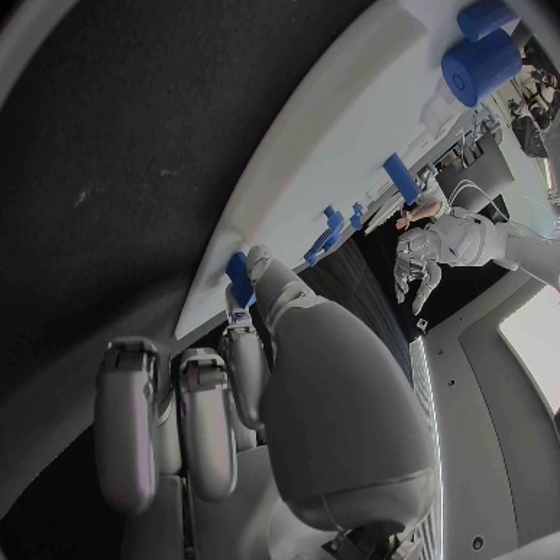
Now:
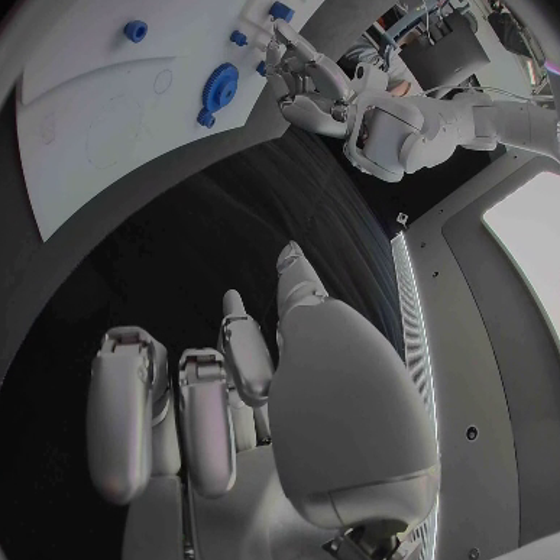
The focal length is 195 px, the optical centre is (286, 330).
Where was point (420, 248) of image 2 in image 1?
[437, 355]
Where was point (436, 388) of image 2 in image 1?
[444, 495]
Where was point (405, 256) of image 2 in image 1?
[423, 361]
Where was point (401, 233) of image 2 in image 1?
[420, 338]
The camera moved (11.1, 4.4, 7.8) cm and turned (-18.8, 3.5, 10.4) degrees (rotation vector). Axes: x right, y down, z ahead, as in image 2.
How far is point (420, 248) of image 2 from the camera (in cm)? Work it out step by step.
Match in image 1: (437, 355)
Lens distortion: too large to triangulate
Depth by eye ≈ 214.5 cm
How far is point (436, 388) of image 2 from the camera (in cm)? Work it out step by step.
Match in image 1: (444, 495)
Lens distortion: too large to triangulate
Depth by eye ≈ 122.5 cm
